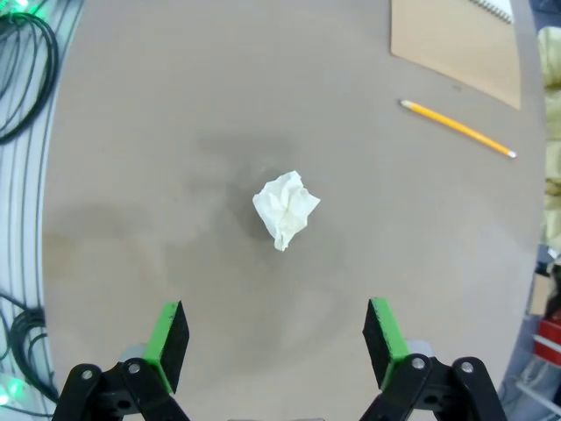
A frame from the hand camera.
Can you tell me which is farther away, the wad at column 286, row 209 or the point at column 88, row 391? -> the wad at column 286, row 209
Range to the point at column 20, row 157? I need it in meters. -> 0.35 m
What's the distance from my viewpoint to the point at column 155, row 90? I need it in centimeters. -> 25 cm
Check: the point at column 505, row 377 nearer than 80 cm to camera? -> no
